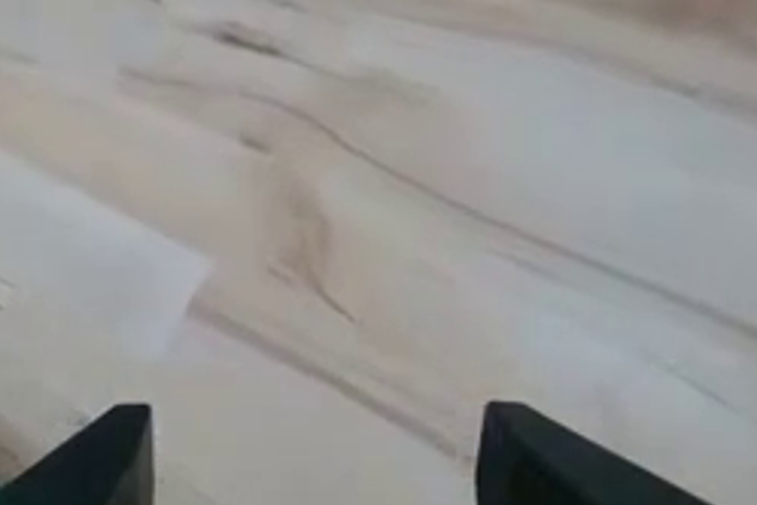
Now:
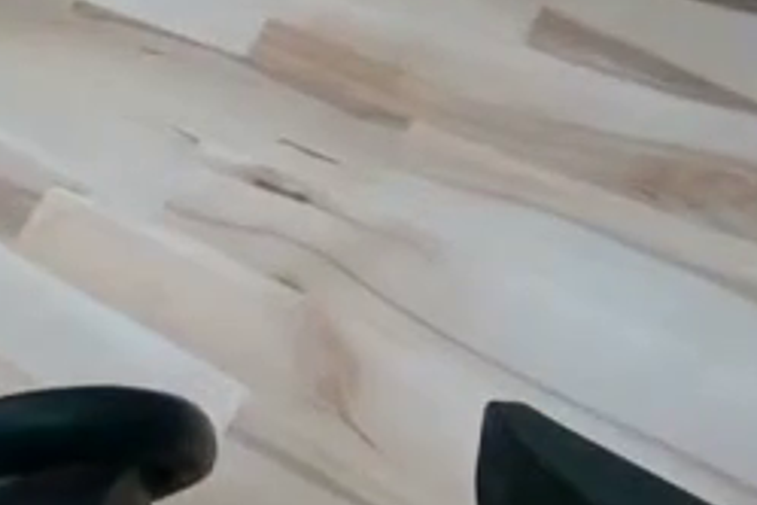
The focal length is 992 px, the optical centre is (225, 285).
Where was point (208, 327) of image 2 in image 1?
[168, 198]
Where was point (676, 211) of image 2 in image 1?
[697, 36]
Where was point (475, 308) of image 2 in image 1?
[465, 159]
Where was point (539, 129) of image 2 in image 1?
out of view
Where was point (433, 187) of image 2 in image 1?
[417, 29]
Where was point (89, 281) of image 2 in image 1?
[41, 157]
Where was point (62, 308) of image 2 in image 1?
[12, 188]
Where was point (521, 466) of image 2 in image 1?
on the gripper
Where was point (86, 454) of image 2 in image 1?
on the gripper
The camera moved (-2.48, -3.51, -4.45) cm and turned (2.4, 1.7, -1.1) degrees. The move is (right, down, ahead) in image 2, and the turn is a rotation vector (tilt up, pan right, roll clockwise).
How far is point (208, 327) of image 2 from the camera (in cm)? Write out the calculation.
In image 1: (168, 198)
Lens distortion: small
Corrected for the turn = (168, 198) rotated by (-2.4, -1.7, 1.1) degrees = (140, 238)
Parallax in y = 238 − 327 = -89 px
Pixels from centre = 238 − 285 = -47 px
Depth = (focal length × move down − pixels from centre × move ahead) ÷ parallax = (992 × (-3.51) − (-47) × (-4.45)) ÷ (-89) = (-3481.92 − 209.15) ÷ (-89) = -3691.07 ÷ (-89) = 41.5 cm
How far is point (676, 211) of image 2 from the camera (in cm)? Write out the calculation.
In image 1: (697, 36)
Lens distortion: small
Corrected for the turn = (697, 36) rotated by (-2.4, -1.7, 1.1) degrees = (661, 91)
Parallax in y = 91 − 211 = -120 px
Pixels from centre = 91 − 285 = -194 px
Depth = (focal length × move down − pixels from centre × move ahead) ÷ parallax = (992 × (-3.51) − (-194) × (-4.45)) ÷ (-120) = (-3481.92 − 863.3) ÷ (-120) = -4345.22 ÷ (-120) = 36.2 cm
